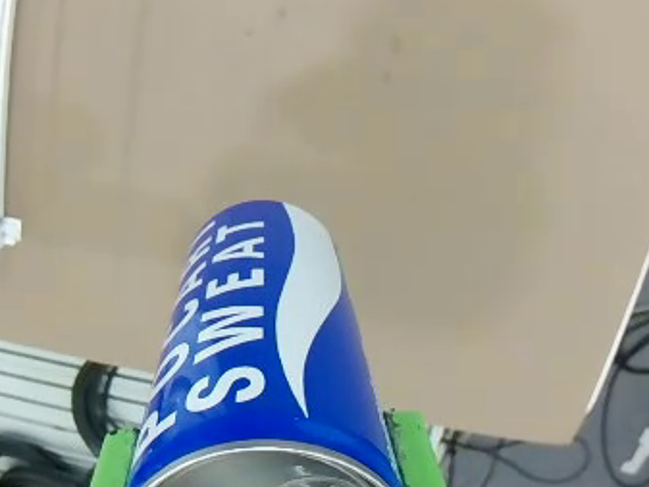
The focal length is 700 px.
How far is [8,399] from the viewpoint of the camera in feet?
2.422

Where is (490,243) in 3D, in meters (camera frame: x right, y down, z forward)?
(0.121, -0.001, 0.501)

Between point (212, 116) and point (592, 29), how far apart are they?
27.0cm

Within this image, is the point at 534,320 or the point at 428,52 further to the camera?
the point at 534,320

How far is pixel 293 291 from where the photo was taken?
158 millimetres

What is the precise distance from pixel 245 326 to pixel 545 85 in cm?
38.3

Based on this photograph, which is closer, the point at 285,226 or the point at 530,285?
the point at 285,226

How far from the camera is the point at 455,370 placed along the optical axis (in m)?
0.539

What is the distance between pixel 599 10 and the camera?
0.439 metres

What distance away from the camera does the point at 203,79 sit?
0.465m

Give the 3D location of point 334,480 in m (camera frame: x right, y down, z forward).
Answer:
(0.002, 0.039, 0.110)

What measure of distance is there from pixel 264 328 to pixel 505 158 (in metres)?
0.374

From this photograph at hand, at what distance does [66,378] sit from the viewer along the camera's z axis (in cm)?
72.3

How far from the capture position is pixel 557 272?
50.7 cm

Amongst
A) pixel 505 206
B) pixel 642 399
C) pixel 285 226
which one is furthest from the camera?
pixel 642 399

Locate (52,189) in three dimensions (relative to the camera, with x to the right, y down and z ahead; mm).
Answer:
(-203, -42, 495)

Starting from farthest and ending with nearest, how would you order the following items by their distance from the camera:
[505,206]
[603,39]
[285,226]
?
1. [505,206]
2. [603,39]
3. [285,226]

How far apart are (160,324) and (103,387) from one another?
235mm

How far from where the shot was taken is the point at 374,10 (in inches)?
17.54

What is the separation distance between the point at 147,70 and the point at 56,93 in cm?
7.1

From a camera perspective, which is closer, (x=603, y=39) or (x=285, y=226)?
(x=285, y=226)

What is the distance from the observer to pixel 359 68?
46.0cm

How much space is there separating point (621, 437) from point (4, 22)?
170.8 centimetres
